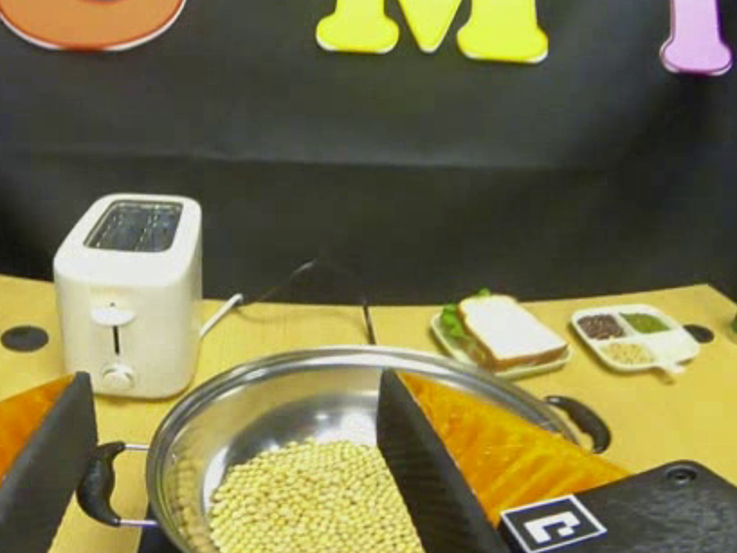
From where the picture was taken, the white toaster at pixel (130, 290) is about 43 cm away.
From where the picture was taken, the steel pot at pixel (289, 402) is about 42 cm away.
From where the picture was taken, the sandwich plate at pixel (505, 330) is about 66 cm away.
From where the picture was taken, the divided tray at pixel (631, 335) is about 68 cm away.
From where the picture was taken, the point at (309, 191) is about 76 cm away.
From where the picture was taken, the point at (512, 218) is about 84 cm away.
